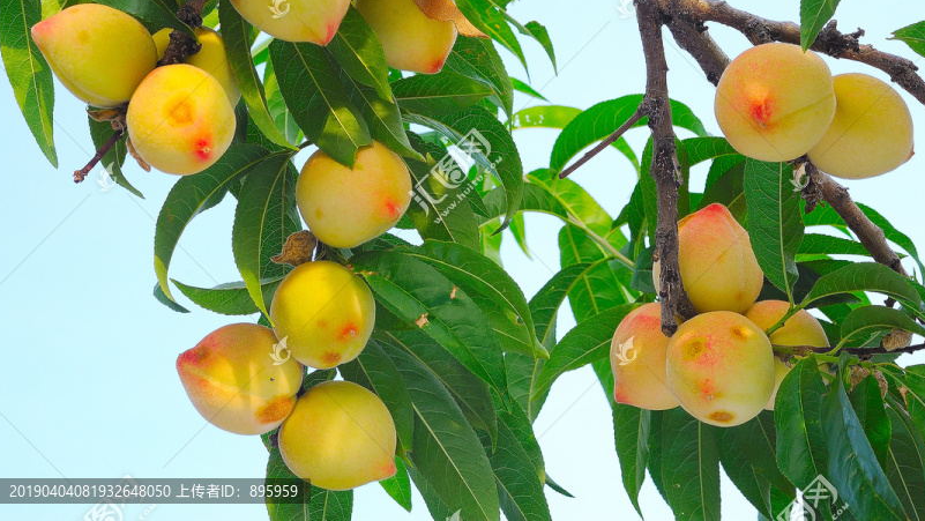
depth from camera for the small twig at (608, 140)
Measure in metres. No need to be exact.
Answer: Estimated at 0.65 metres.
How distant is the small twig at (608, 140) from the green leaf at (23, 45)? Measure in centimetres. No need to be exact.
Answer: Roughly 31 centimetres.
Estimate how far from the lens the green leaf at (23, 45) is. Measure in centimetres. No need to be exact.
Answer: 61 centimetres or so.
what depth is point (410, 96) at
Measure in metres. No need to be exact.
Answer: It's roughly 0.64 metres from the lens.
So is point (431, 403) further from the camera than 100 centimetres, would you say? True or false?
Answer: False.
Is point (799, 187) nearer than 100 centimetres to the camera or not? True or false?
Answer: True.
